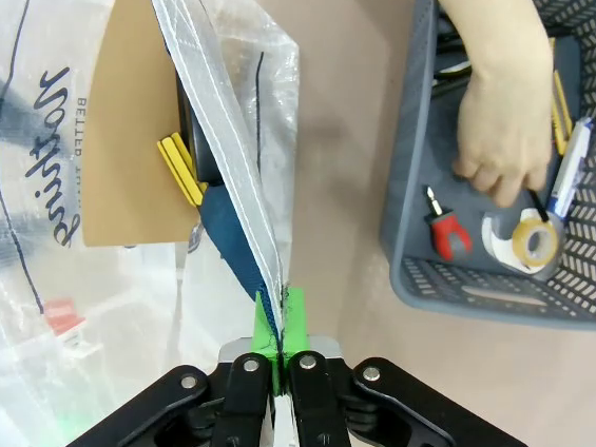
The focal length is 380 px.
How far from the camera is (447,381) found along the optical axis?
1.272 ft

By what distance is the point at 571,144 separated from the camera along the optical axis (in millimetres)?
344

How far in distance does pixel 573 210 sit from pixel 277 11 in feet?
1.258

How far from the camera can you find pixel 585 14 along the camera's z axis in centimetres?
28.5

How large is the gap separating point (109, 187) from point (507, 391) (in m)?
0.475

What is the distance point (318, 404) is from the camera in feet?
0.284

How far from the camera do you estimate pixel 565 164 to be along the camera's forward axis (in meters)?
0.346

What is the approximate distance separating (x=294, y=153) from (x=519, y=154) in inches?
7.91

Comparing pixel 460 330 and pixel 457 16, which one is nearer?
pixel 457 16

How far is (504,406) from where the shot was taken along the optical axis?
392 millimetres

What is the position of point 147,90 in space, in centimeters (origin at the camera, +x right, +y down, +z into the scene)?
(-11.1, -9.9, 25.8)

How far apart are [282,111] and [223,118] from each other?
246 mm

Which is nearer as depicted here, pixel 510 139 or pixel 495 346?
pixel 510 139

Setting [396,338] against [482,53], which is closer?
[482,53]

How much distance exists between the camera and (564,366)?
382 mm

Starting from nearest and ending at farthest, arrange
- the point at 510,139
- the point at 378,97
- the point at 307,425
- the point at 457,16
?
the point at 307,425
the point at 457,16
the point at 510,139
the point at 378,97

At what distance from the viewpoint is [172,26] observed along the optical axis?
10.7 cm

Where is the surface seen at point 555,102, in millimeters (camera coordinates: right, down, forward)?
(280, -133, 338)

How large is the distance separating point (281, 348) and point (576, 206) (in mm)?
400

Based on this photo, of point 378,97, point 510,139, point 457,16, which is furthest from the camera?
point 378,97

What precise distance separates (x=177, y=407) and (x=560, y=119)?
43.9 cm

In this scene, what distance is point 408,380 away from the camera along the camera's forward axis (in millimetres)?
95

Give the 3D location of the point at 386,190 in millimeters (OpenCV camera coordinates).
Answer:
(85, -32, 360)
